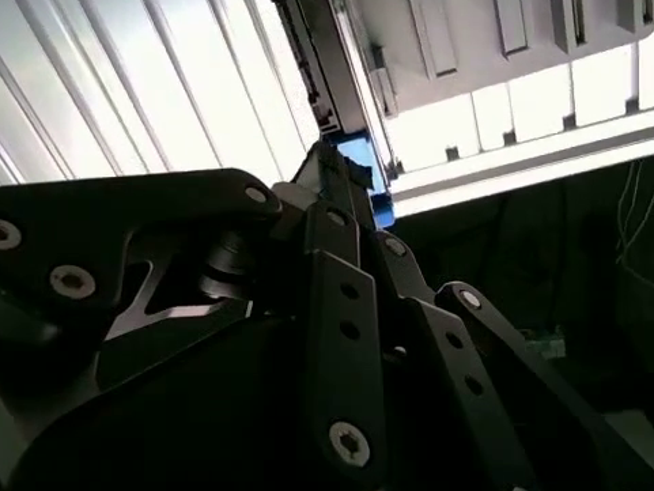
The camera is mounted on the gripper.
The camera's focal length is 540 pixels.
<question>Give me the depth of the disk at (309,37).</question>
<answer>7.4 inches</answer>
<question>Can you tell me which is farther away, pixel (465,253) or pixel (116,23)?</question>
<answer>pixel (465,253)</answer>
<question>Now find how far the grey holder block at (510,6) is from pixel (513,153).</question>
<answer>4.2 inches</answer>
